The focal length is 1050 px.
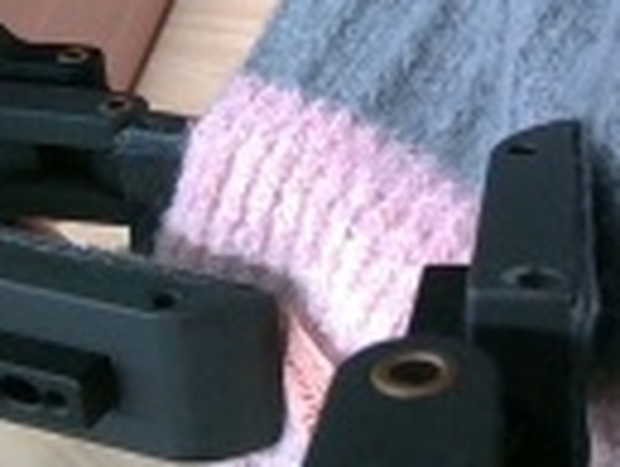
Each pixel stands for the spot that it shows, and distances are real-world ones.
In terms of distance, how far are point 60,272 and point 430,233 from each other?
54 millimetres

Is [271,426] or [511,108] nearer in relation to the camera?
[511,108]

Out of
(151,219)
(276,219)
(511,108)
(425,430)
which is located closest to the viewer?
(425,430)

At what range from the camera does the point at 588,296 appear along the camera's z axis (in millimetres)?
72

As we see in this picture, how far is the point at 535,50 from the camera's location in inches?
4.05

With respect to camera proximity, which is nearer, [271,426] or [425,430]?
[425,430]

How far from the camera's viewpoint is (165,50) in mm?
383

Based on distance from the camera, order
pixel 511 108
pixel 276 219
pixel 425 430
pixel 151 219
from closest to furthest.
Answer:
1. pixel 425 430
2. pixel 511 108
3. pixel 276 219
4. pixel 151 219

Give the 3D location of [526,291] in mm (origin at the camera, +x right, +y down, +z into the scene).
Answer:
(14, 4, 69)

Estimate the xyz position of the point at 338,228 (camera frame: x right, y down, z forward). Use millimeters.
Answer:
(4, -1, 118)

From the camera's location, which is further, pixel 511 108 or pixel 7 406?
pixel 7 406

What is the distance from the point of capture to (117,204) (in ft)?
0.609

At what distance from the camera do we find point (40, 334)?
0.465 feet

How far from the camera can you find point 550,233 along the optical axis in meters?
0.076

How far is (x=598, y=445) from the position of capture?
9.0 cm

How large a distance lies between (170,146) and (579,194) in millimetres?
99

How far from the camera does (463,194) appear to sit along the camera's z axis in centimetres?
10.6

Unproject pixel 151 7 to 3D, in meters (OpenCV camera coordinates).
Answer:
(-0.053, -0.079, 0.381)

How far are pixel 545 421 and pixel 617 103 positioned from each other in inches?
1.34

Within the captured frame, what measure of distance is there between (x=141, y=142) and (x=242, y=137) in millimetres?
46

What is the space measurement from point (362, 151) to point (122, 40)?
27.5 cm

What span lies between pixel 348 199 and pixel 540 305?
52 mm

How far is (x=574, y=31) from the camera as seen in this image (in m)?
0.098
